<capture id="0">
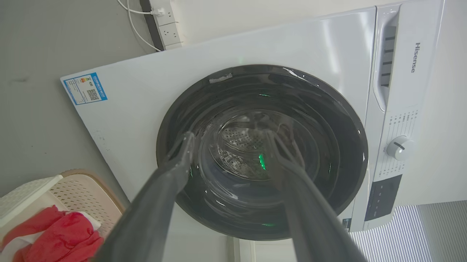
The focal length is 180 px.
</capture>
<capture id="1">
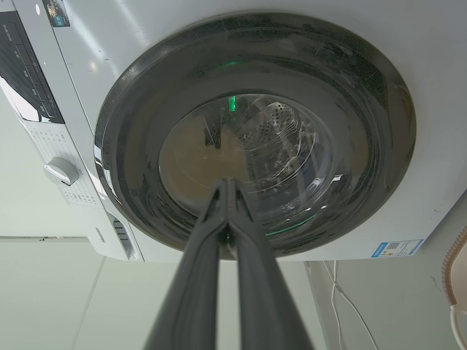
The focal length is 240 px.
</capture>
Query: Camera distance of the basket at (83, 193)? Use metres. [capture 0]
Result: 0.394 metres
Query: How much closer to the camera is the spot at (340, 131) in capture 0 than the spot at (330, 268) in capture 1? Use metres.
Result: 0.790 metres
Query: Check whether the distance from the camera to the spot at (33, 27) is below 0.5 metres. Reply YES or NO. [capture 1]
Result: YES
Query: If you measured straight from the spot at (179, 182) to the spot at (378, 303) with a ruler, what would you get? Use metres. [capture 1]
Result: 0.809 metres
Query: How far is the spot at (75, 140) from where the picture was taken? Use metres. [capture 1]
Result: 0.409 metres
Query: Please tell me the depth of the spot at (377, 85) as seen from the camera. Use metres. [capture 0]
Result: 0.374 metres
